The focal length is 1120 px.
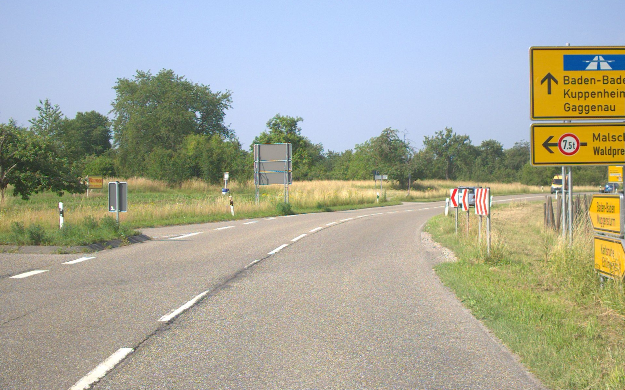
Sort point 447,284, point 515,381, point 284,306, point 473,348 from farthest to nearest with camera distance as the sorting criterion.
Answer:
point 447,284 → point 284,306 → point 473,348 → point 515,381

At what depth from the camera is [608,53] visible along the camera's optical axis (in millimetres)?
18126

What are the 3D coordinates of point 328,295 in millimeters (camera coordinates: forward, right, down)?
(15835, 261, 1477)

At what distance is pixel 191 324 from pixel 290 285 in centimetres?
520

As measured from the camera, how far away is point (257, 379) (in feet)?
29.2

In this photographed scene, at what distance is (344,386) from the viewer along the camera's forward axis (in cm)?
856

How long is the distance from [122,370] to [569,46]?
1157 centimetres

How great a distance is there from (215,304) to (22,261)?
878 cm

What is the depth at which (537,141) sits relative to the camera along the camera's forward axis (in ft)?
59.4

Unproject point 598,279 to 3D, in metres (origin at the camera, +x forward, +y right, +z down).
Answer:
(15.21, 3.93, 1.20)

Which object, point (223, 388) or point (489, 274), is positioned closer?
point (223, 388)

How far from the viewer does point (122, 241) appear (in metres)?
26.4

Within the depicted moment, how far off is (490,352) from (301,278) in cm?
852

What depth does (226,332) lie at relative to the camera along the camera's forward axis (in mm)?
11660

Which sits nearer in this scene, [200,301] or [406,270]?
[200,301]

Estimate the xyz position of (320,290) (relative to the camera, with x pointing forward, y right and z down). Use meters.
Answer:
(16.75, 0.14, 1.48)

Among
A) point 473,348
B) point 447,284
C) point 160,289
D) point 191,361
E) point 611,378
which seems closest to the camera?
point 611,378

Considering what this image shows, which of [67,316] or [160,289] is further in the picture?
[160,289]

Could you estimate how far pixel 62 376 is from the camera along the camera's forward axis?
353 inches

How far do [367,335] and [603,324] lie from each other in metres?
3.22

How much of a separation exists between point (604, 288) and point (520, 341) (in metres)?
4.90

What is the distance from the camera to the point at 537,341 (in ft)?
34.4

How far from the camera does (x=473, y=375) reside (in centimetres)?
917
